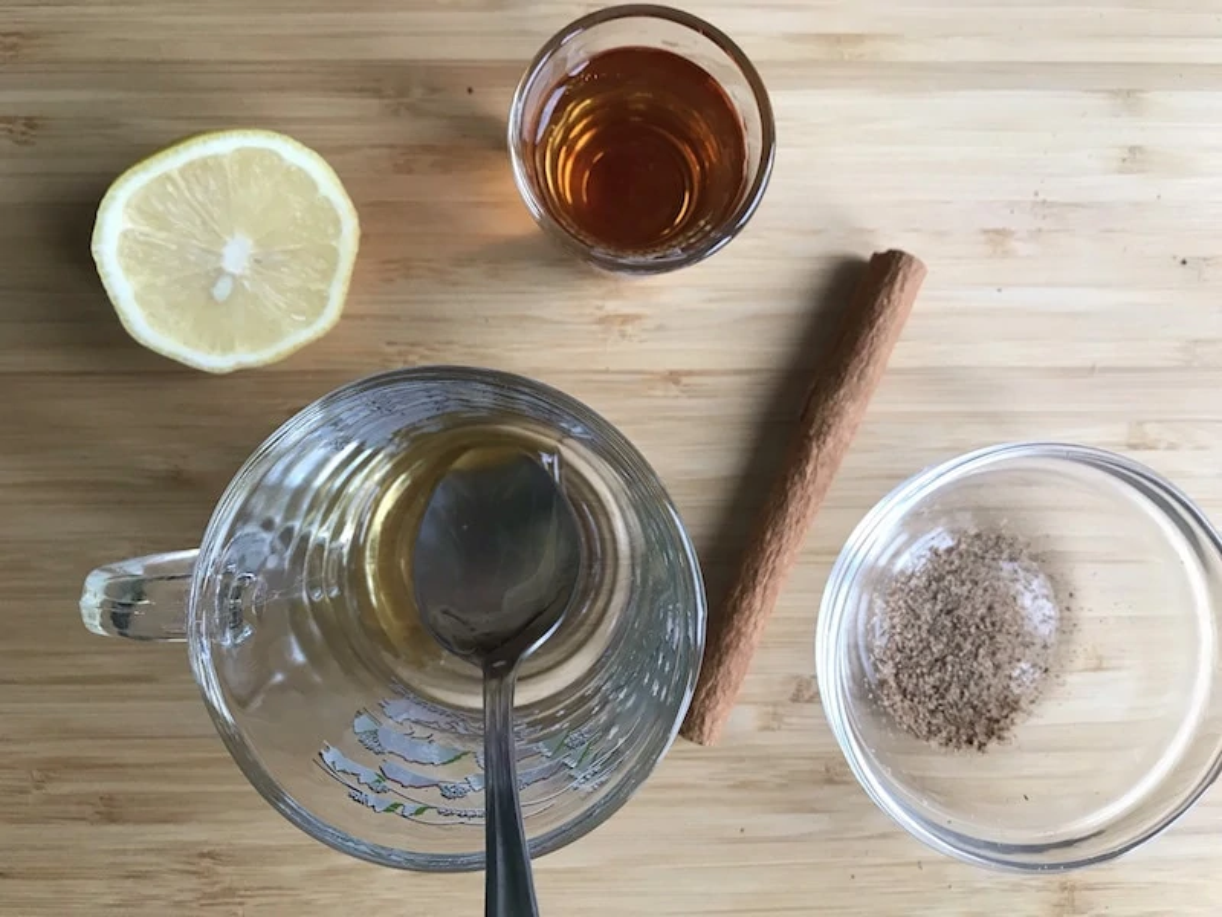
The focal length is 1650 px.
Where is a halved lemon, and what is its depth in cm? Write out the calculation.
Location: (228, 249)
Edge pixels: (100, 268), (359, 231)
Apparent size = √((359 - 100)² + (268 - 231)²) = 262 px
Physical size ≈ 5.1 cm
Depth = focal length × physical size / apparent size = 1650 × 5.1 / 262 = 32.1 cm
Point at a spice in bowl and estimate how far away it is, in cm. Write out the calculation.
Location: (964, 639)
Edge pixels: (932, 743), (999, 532)
Apparent size = √((999 - 932)² + (743 - 532)²) = 221 px
Physical size ≈ 4.6 cm
Depth = focal length × physical size / apparent size = 1650 × 4.6 / 221 = 34.3 cm
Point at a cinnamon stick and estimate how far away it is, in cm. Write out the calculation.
Location: (805, 480)
Edge pixels: (695, 742), (901, 255)
Apparent size = √((901 - 695)² + (742 - 255)²) = 529 px
Physical size ≈ 10.4 cm
Depth = focal length × physical size / apparent size = 1650 × 10.4 / 529 = 32.4 cm
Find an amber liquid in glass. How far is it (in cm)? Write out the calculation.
Location: (639, 152)
Edge pixels: (533, 136), (746, 167)
Apparent size = √((746 - 533)² + (167 - 136)²) = 215 px
Physical size ≈ 4.3 cm
Depth = focal length × physical size / apparent size = 1650 × 4.3 / 215 = 33.0 cm
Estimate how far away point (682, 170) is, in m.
0.33
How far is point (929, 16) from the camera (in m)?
0.33
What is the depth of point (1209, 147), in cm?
33.7
